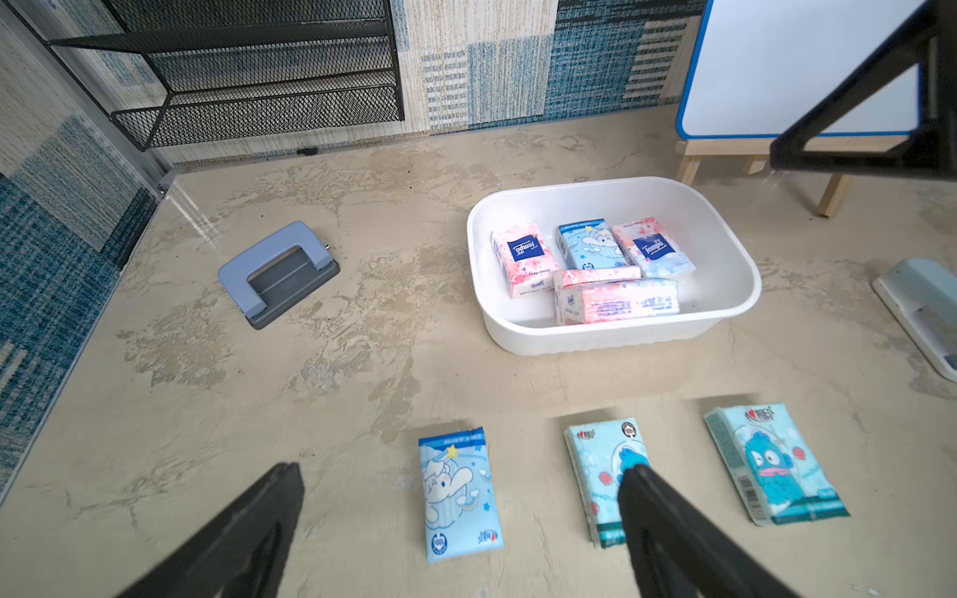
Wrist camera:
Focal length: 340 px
> For the shortest reach from an image edge to the tissue pack located at (785, 491), should the arm enter from the left or right edge?
Right.
> If this image were rotated 180 degrees, which side of the tissue pack located at (785, 491) would the gripper be on, right or left?
Right.
